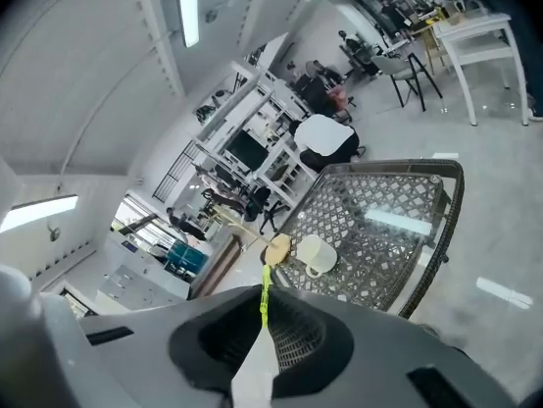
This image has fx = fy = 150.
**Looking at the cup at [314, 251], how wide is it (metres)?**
0.110 metres

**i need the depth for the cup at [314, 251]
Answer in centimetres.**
36.0 centimetres

